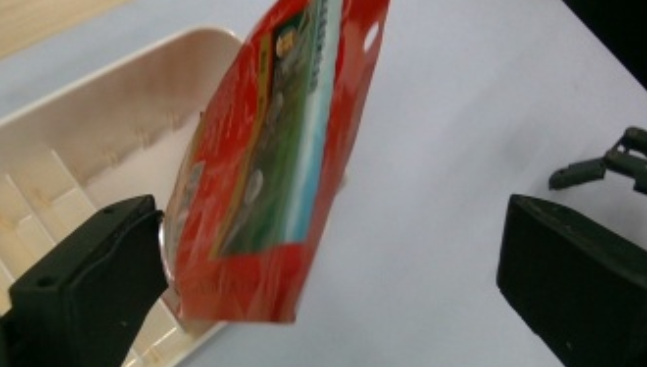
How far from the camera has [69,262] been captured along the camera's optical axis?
67 millimetres

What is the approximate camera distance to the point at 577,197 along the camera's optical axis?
0.411 meters

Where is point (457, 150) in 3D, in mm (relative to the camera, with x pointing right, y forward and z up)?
(116, 381, 29)

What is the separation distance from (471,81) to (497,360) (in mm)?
243

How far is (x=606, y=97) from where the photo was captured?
18.22 inches

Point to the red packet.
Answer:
(275, 140)

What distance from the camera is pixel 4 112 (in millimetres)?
275

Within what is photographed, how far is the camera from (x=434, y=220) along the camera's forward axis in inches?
13.93

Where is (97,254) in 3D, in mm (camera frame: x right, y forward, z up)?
(-39, 70, -12)

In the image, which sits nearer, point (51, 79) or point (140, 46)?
point (51, 79)

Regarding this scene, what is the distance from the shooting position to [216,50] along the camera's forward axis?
0.256 meters

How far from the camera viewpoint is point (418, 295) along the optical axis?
1.087ft

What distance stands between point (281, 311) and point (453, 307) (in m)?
0.256

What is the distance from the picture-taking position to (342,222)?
32.8 cm

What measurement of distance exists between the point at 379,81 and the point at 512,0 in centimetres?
20.0

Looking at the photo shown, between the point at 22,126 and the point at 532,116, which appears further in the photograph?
the point at 532,116

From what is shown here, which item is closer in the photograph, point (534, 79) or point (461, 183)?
point (461, 183)

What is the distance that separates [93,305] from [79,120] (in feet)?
0.642
